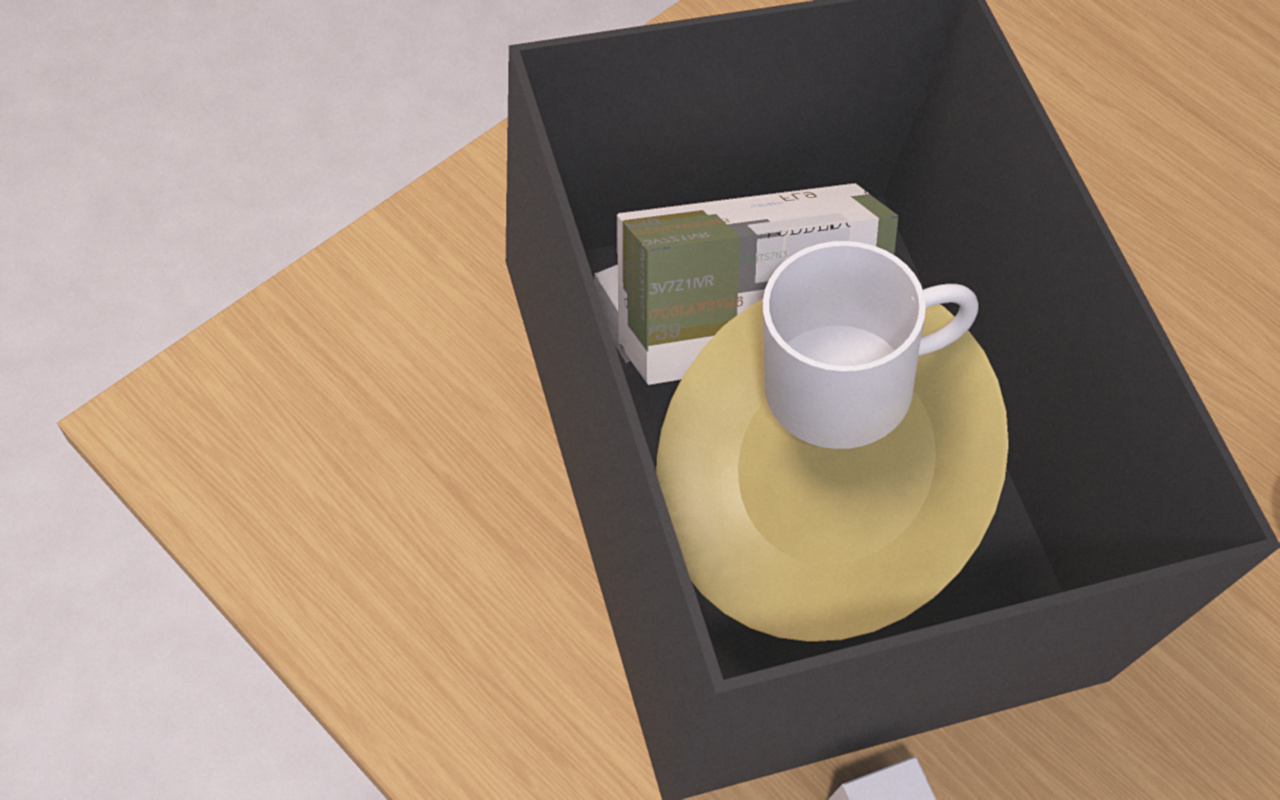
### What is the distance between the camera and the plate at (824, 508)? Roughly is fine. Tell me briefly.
Somewhere near 821mm.

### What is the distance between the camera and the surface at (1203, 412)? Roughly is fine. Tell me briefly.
Somewhere near 721mm.

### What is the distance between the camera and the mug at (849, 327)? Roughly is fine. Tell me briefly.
Somewhere near 821mm.

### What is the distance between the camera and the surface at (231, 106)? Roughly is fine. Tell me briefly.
Somewhere near 2105mm.

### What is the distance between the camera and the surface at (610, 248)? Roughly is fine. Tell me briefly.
Somewhere near 1002mm.

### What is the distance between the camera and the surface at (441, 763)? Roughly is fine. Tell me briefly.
Somewhere near 812mm.

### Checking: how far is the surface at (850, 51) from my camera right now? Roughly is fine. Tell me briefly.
Depth: 886mm.

